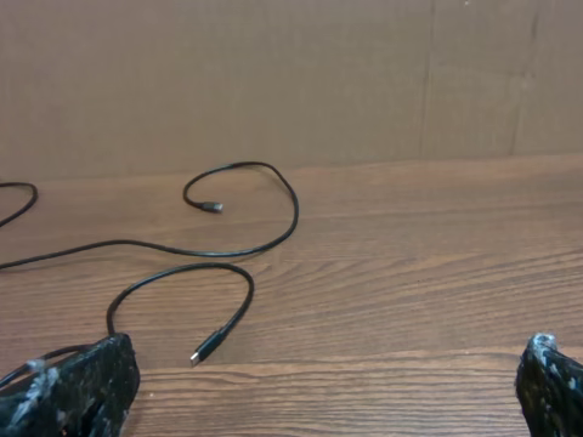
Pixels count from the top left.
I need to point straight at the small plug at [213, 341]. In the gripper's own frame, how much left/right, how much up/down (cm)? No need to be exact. 9 cm to the left; 15 cm down
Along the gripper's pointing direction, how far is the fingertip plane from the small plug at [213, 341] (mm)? 165 mm
